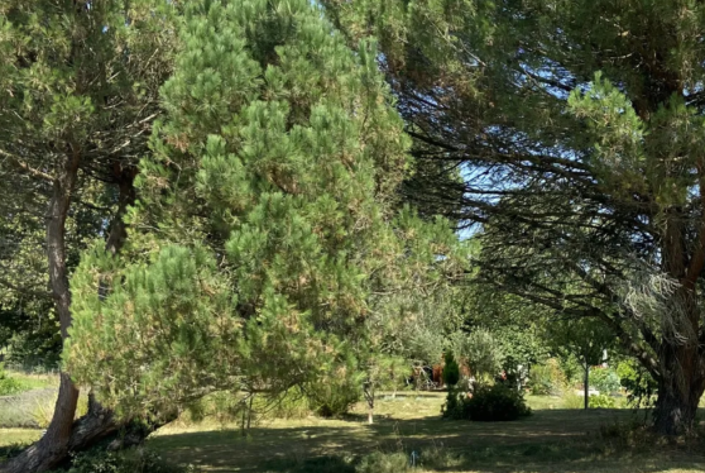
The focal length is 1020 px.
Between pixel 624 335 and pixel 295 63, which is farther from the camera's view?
pixel 624 335

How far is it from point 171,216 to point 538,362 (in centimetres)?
2238

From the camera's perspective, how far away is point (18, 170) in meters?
14.8

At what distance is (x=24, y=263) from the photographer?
53.6ft

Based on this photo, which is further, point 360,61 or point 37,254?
point 37,254

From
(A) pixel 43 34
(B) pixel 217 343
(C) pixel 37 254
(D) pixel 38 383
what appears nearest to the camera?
(B) pixel 217 343

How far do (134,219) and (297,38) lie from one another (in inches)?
109

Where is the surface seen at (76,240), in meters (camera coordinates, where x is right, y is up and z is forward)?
(-4.20, -0.10, 16.64)

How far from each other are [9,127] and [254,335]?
17.3 ft

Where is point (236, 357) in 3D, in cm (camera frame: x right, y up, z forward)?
(-119, -127, 1088)

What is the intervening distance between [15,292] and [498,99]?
332 inches

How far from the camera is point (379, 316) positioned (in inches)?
446

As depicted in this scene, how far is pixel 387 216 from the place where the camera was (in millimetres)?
12558

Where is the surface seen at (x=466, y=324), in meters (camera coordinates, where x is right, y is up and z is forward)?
(2.75, -2.12, 24.51)

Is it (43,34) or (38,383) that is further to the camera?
(38,383)

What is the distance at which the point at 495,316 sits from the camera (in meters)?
19.5

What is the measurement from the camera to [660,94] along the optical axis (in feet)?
44.1

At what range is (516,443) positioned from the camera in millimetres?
18165

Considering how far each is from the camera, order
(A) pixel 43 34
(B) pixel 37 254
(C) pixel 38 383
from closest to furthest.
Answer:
1. (A) pixel 43 34
2. (B) pixel 37 254
3. (C) pixel 38 383

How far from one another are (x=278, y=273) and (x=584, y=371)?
18965 mm

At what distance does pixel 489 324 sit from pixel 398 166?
9.92 meters

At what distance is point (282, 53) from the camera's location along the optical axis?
38.3ft

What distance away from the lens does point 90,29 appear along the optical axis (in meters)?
13.9
